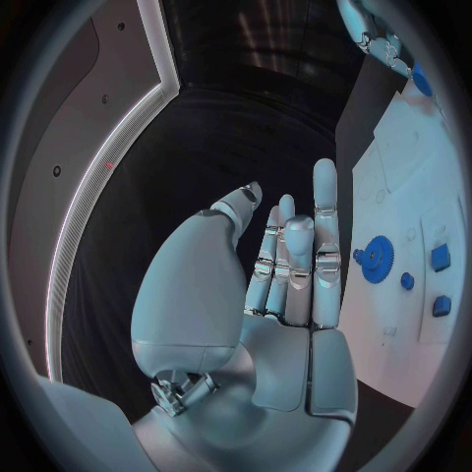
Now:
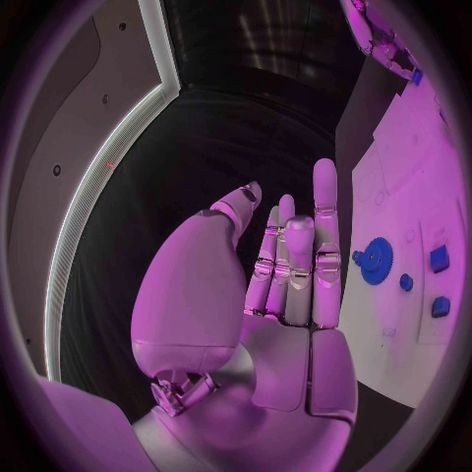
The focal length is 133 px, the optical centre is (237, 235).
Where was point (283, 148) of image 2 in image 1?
[283, 147]
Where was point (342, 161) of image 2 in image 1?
[343, 159]
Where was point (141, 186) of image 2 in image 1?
[140, 186]
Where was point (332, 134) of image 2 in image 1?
[332, 132]
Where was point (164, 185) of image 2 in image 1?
[164, 185]
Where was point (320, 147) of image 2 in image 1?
[320, 145]
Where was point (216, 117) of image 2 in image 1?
[216, 116]
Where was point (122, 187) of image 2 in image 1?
[122, 187]
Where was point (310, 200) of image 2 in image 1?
[310, 199]
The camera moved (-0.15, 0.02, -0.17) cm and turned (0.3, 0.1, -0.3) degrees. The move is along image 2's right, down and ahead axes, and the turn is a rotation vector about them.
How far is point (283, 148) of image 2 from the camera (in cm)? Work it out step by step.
In image 1: (283, 147)
Lens distortion: too large to triangulate
Estimated depth: about 75.1 cm
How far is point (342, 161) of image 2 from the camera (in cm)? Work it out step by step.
In image 1: (343, 159)
Lens distortion: too large to triangulate
Estimated depth: about 35.9 cm
